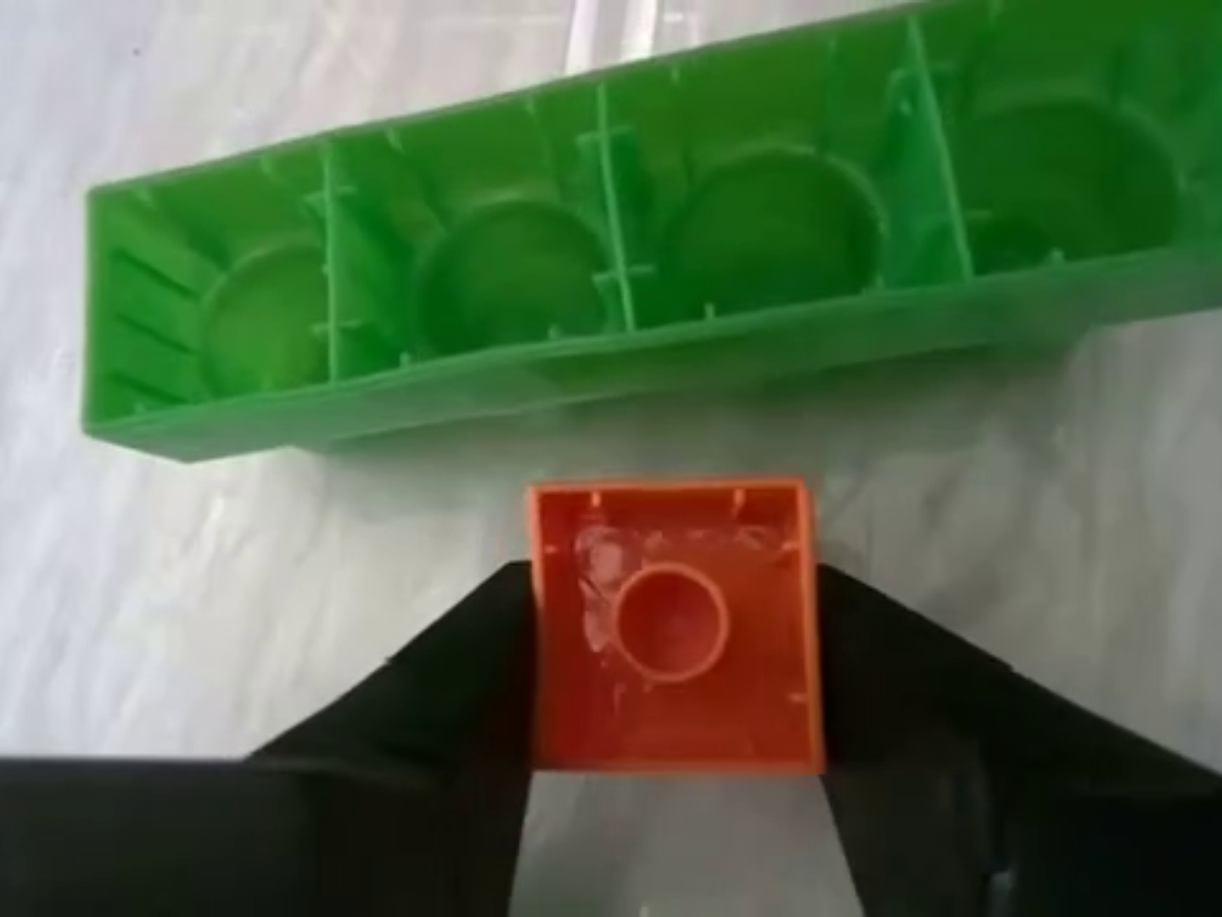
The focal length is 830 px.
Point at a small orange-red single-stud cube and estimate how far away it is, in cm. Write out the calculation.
Position in the image: (670, 561)
Endpoints: (673, 483), (680, 771)
Apparent span = sqrt((680 - 673)**2 + (771 - 483)**2) = 288 px
Physical span ~ 3.1 cm
Depth = focal length * physical span / apparent span = 830 * 3.1 / 288 = 8.9 cm
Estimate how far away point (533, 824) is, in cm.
11.1
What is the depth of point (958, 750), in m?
0.066
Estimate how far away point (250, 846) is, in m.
0.037
